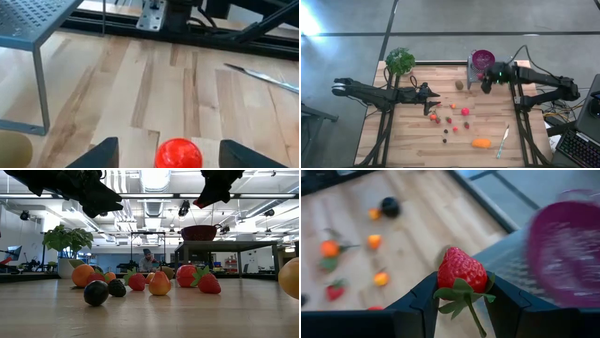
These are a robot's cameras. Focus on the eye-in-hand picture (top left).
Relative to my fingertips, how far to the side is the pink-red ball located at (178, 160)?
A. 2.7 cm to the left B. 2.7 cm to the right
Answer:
B
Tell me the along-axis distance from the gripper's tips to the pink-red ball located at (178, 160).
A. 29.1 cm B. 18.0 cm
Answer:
B
